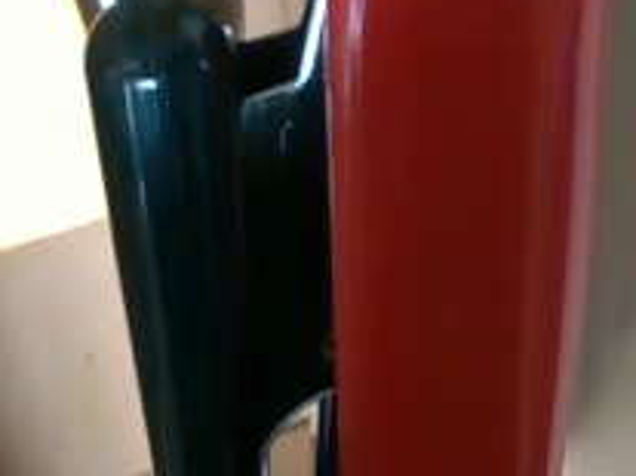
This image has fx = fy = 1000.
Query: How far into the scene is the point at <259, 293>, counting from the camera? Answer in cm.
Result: About 6.9 centimetres.
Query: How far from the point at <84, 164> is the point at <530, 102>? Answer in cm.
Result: I'd say 14.2 centimetres.
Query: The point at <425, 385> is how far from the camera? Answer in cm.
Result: It's roughly 6.4 centimetres from the lens.
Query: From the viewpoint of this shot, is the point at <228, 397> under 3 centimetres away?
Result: no
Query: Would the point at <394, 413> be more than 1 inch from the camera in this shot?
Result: yes
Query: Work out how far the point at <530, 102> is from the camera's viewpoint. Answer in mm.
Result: The point at <530, 102> sits about 57 millimetres away.
